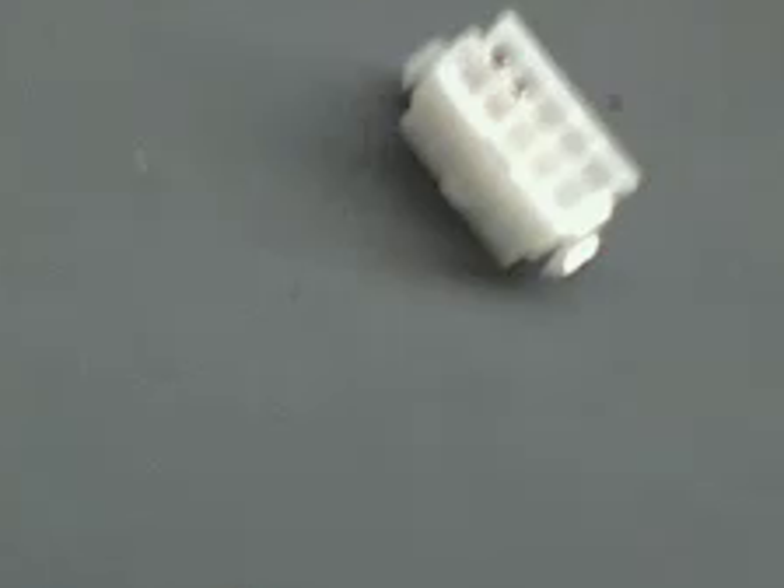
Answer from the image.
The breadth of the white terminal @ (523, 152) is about 3 centimetres.
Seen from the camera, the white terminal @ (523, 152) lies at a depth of 24 centimetres.
